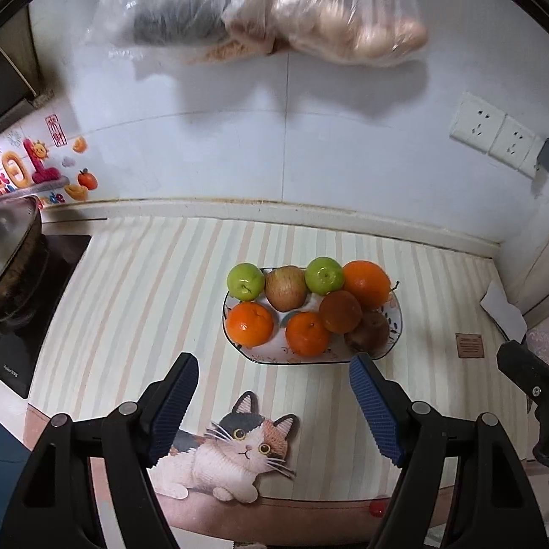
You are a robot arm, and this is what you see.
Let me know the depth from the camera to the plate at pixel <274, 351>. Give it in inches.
around 14.3 in
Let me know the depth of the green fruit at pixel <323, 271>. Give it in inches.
around 13.1 in
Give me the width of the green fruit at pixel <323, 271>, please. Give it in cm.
around 5.2 cm
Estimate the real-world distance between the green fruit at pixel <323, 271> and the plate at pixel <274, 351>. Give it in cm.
around 13.3 cm
